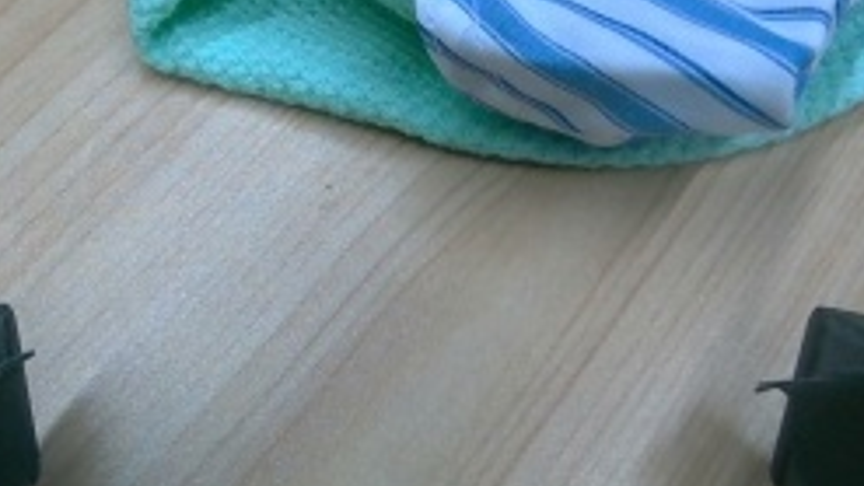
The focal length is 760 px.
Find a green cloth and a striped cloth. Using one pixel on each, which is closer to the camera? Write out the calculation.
Green cloth: at (271, 5), depth ≈ 12.1 cm
Striped cloth: at (627, 33), depth ≈ 9.3 cm
Comparison: 9.3 < 12.1
Closer: striped cloth
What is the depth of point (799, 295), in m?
0.106
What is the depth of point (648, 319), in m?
0.104
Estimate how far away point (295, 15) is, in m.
0.121
